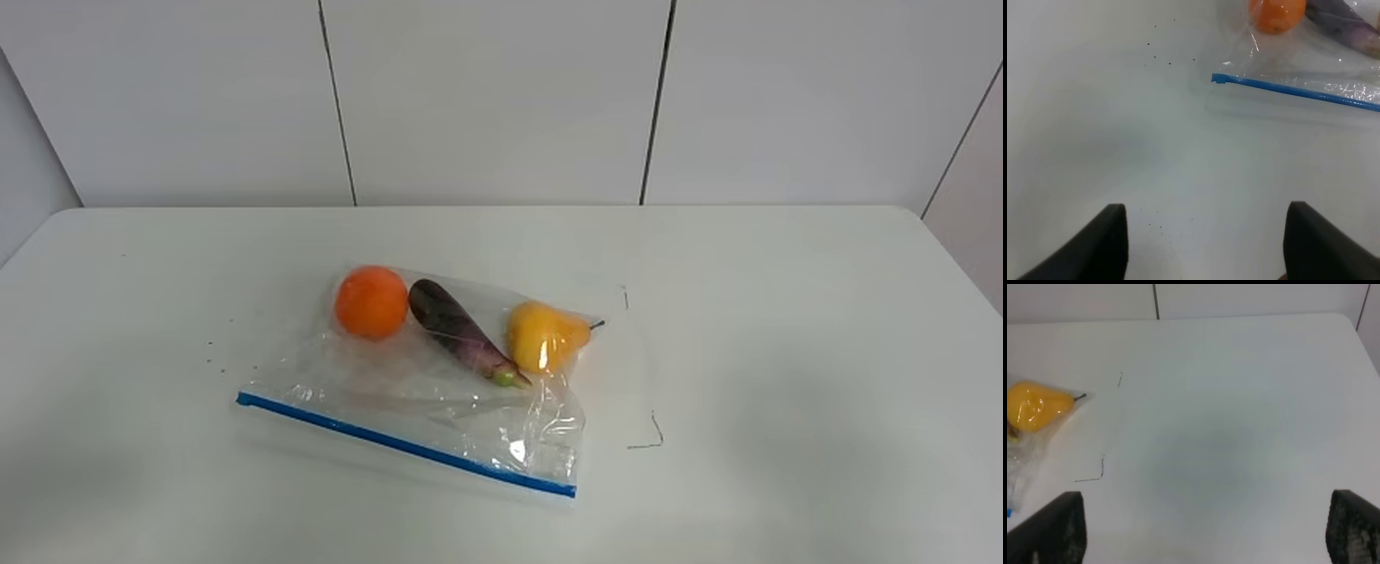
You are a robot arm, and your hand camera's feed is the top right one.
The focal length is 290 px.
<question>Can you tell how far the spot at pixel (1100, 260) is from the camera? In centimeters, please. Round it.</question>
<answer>The camera is separated from the spot at pixel (1100, 260) by 9 cm.</answer>
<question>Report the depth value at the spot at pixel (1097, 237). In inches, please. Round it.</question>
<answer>The range from the camera to the spot at pixel (1097, 237) is 4 in.</answer>
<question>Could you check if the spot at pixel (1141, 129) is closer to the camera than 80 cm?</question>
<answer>yep</answer>
